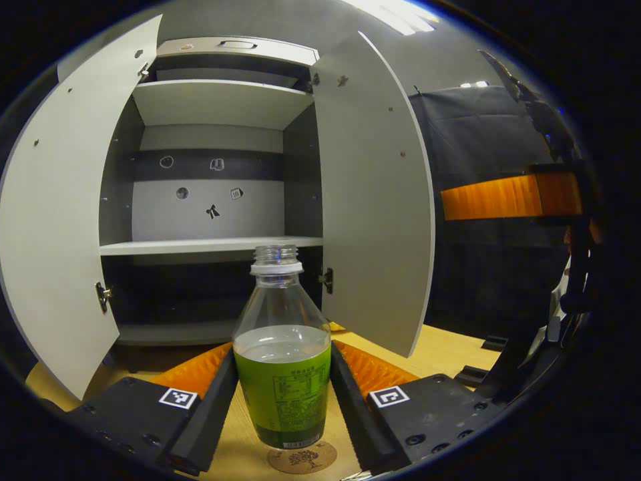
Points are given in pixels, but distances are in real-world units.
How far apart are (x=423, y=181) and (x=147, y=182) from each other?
0.703 metres

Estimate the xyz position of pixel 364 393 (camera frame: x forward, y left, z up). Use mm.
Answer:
(73, -25, -78)

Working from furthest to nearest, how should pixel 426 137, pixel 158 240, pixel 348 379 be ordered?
pixel 426 137 > pixel 158 240 > pixel 348 379

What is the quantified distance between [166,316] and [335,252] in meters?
0.449

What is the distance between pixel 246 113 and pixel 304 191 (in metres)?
0.354

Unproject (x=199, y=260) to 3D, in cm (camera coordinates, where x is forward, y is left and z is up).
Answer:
(55.9, 35.5, -6.9)

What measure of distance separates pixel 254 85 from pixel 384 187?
0.444 meters

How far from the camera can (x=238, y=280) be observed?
2.048ft

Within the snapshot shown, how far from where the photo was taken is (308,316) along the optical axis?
11.2 cm

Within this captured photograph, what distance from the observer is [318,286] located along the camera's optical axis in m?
0.502

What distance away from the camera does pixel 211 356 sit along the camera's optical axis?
101 millimetres

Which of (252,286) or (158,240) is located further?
(252,286)

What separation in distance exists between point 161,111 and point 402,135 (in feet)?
2.140

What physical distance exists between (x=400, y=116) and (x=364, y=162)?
0.387ft

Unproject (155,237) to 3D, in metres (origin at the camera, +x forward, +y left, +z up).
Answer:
(0.503, 0.490, 0.013)

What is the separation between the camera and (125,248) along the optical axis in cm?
25.9

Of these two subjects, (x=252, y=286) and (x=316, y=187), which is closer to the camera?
(x=316, y=187)

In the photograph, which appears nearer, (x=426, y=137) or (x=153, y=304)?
(x=153, y=304)

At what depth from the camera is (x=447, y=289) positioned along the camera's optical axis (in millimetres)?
935

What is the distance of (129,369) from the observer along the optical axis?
27.0 centimetres

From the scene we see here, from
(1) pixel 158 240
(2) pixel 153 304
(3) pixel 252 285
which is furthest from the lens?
(3) pixel 252 285

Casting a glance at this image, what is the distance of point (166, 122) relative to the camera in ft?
1.517

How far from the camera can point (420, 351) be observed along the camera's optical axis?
48.8cm
